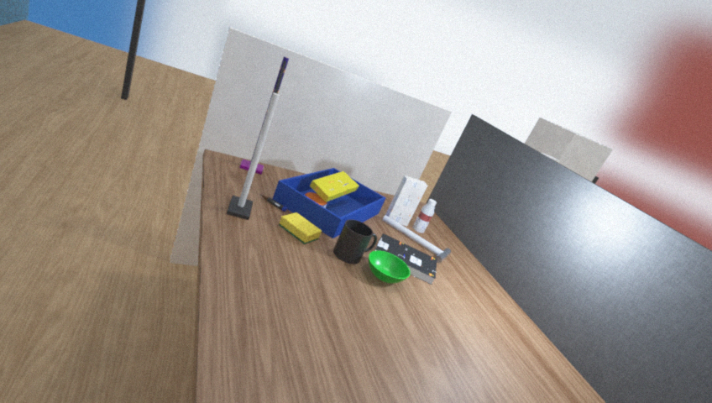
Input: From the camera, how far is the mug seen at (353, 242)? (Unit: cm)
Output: 118 cm
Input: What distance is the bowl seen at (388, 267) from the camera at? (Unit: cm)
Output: 126 cm
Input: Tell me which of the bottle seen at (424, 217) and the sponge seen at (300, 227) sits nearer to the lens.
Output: the sponge
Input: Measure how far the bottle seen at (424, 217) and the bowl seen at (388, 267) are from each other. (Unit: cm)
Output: 41 cm
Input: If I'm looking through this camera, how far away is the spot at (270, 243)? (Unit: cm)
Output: 114 cm
